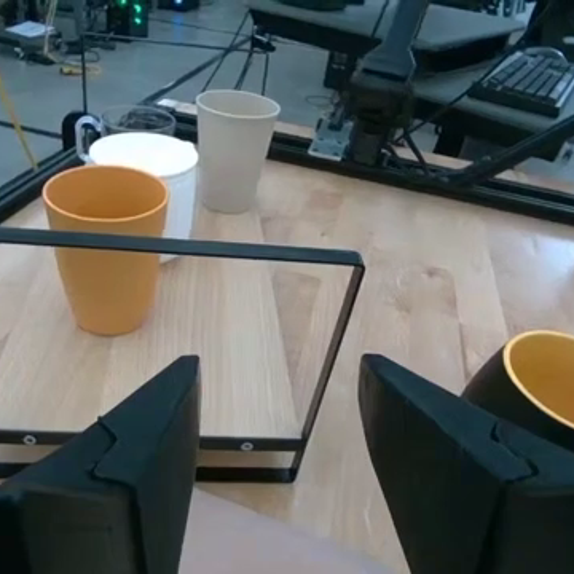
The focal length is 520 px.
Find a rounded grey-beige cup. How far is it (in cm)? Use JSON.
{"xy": [236, 118], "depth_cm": 48.3}
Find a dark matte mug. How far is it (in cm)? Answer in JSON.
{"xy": [552, 383], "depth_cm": 33.9}
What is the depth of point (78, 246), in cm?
22.8
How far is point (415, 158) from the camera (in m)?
0.816
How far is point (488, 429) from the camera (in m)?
0.071
